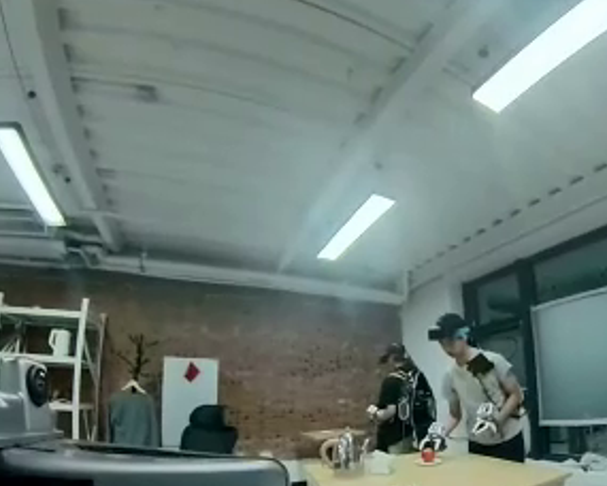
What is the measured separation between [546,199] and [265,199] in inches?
100.49

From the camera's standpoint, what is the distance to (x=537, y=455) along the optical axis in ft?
6.73

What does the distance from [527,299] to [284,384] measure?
116.59 inches

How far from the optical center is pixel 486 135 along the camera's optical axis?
2030mm

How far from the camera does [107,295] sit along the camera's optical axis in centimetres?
358.8

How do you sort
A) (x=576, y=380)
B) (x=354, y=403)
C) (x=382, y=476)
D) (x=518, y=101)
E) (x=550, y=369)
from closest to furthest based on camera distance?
(x=382, y=476) < (x=518, y=101) < (x=576, y=380) < (x=550, y=369) < (x=354, y=403)

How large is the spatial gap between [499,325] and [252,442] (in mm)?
3147

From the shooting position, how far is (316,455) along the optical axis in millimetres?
3380

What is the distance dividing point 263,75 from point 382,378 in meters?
3.69

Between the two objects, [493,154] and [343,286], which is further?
[343,286]

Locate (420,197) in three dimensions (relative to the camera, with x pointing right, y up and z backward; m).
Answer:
(1.012, 0.441, -2.805)

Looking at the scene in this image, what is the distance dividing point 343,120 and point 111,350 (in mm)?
3223

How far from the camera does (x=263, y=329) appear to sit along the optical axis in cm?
389.7

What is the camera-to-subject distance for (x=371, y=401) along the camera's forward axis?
3.82 m

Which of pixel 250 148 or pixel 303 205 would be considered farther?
pixel 303 205

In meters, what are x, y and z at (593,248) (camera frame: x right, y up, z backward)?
(2.603, 0.120, -2.237)

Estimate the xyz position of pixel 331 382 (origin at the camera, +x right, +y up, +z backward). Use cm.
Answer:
(28.9, -173.3, -381.9)

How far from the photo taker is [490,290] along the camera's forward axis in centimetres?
337.1

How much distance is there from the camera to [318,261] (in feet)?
13.67

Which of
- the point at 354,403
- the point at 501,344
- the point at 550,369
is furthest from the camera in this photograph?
the point at 354,403

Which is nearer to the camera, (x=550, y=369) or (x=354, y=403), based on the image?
(x=550, y=369)

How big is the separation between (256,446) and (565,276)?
3.86 metres

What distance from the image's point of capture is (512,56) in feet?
3.84
